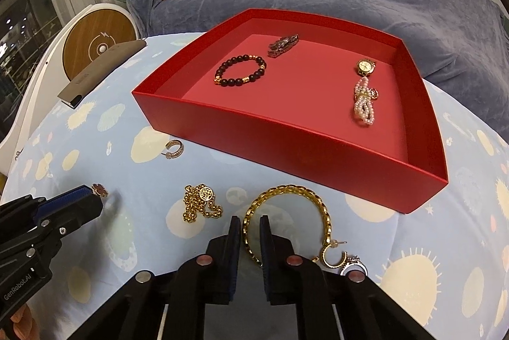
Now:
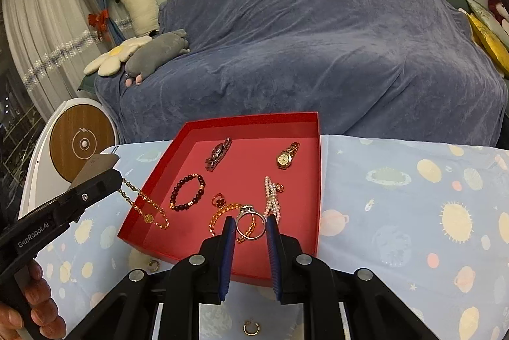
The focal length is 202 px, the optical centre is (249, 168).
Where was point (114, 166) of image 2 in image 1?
[139, 51]
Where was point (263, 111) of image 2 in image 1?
hidden
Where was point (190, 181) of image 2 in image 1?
[245, 62]
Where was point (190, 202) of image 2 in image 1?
[245, 78]
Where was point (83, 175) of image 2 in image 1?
[97, 62]
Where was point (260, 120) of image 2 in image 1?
[340, 25]
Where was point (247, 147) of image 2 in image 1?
[317, 48]
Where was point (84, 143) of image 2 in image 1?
[102, 48]
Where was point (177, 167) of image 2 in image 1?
[228, 47]
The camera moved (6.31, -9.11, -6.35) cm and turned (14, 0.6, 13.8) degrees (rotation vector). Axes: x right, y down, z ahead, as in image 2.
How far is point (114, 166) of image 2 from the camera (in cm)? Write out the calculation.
Match in image 1: (139, 51)
Lens distortion: too large to triangulate
Depth by eye: about 42.5 cm
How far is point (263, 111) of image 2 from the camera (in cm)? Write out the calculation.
Match in image 1: hidden, so can't triangulate
Depth by eye: about 74.5 cm
